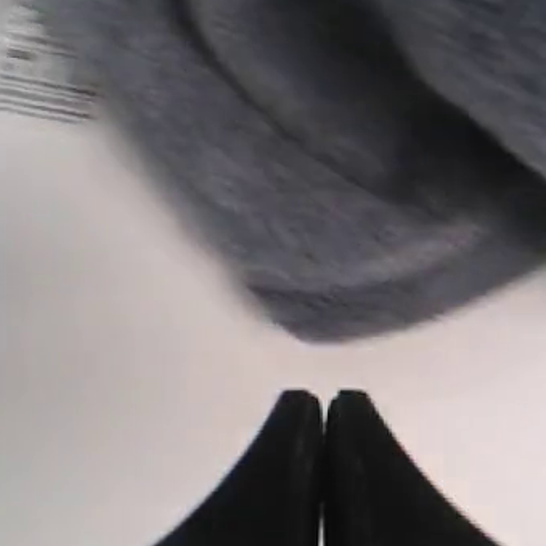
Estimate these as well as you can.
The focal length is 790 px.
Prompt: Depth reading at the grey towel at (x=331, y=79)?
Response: 16.2 centimeters.

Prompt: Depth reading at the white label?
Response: 20.0 centimeters.

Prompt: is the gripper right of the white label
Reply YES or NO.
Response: YES.

